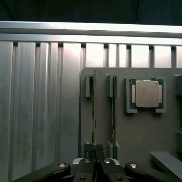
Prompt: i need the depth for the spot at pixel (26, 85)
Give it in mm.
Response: The camera sees the spot at pixel (26, 85) at a depth of 253 millimetres.

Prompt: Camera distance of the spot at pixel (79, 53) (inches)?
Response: From where the picture was taken, the spot at pixel (79, 53) is about 10.2 inches away.

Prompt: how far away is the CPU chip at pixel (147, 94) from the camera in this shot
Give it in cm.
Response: The distance between the lens and the CPU chip at pixel (147, 94) is 23.9 centimetres.

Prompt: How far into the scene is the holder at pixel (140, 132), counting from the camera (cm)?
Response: Measured from the camera, the holder at pixel (140, 132) is 25.0 centimetres away.

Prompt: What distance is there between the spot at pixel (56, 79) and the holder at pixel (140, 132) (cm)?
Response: The actual distance between the spot at pixel (56, 79) and the holder at pixel (140, 132) is close to 16.8 centimetres.

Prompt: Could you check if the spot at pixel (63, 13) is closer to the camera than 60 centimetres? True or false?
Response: False

